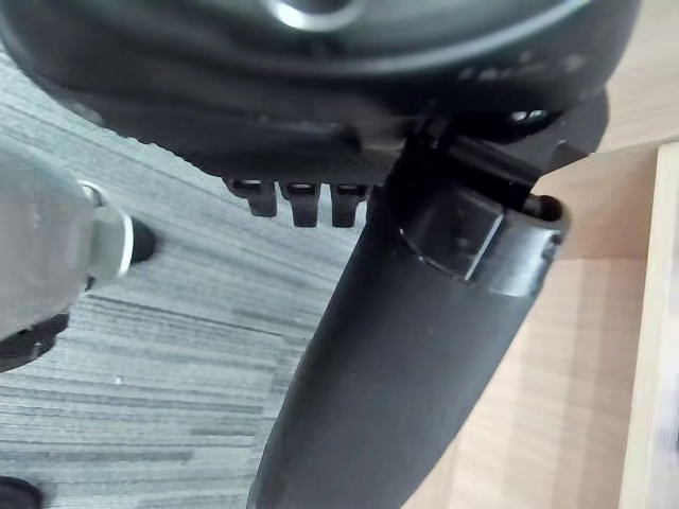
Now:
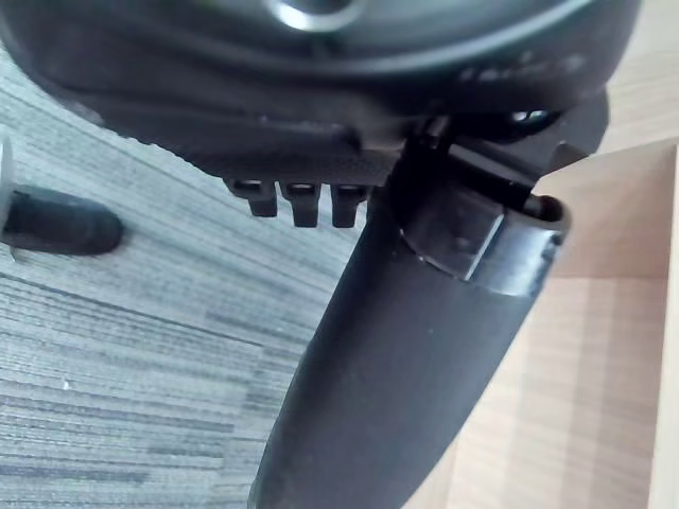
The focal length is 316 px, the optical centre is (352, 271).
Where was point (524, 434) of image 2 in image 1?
[524, 404]
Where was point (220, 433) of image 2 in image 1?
[251, 414]
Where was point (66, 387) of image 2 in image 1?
[118, 382]
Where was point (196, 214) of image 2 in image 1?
[218, 220]
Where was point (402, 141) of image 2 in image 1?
on the gripper
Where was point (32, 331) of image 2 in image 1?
[85, 335]
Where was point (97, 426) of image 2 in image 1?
[146, 414]
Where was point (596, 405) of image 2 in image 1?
[589, 376]
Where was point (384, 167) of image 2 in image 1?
on the gripper
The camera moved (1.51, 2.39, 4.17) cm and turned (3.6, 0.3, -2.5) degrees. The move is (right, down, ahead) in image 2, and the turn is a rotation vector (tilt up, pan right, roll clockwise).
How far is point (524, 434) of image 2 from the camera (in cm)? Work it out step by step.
In image 1: (524, 404)
Lens distortion: small
Corrected for the turn = (524, 404) rotated by (-3.6, -0.3, 2.5) degrees = (520, 435)
Disparity in x = 520 - 524 = -4 px, too small to triangulate
Estimated depth ≈ 60.0 cm
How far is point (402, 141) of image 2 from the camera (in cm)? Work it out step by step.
In image 1: it moves with the camera, so can't triangulate
Estimated depth ≈ 5.7 cm
